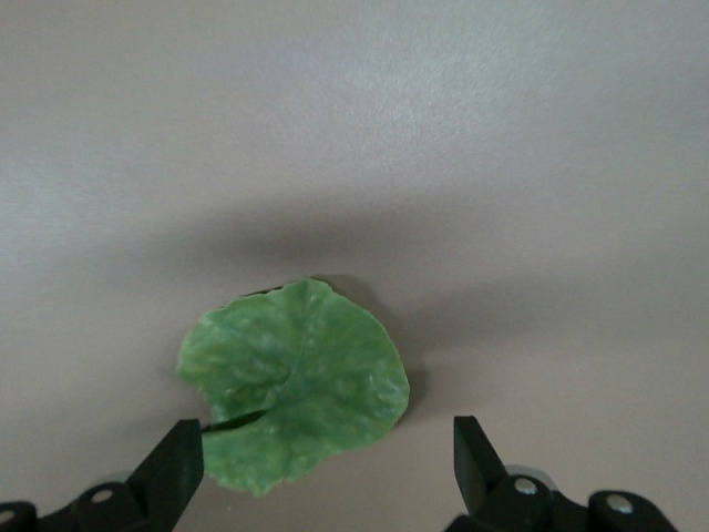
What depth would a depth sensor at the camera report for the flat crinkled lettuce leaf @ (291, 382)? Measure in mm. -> ~233 mm
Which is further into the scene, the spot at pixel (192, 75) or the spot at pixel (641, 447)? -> the spot at pixel (641, 447)
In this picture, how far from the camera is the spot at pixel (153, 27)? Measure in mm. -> ~193 mm
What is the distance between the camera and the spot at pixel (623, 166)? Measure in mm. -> ~204 mm
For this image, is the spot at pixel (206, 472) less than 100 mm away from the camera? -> no
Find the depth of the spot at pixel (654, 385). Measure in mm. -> ~232 mm
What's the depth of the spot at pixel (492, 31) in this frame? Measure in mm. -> ~190 mm
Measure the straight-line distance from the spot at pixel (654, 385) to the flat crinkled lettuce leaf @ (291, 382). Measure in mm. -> ~198 mm
